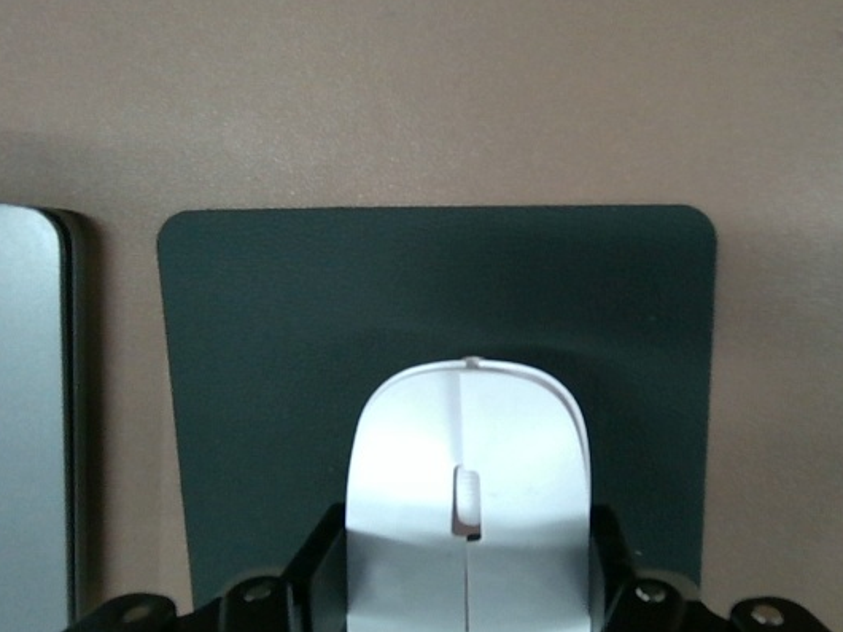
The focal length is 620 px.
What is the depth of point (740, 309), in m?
0.180
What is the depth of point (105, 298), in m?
0.181
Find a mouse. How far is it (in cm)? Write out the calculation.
Position in the image: (468, 475)
Endpoints: (345, 527), (589, 527)
Apparent size = 589 - 345 = 244 px
Real size: about 5.7 cm
Distance from the camera = focal length * real size / apparent size = 620 * 5.7 / 244 = 14.5 cm
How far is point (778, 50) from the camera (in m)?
0.169
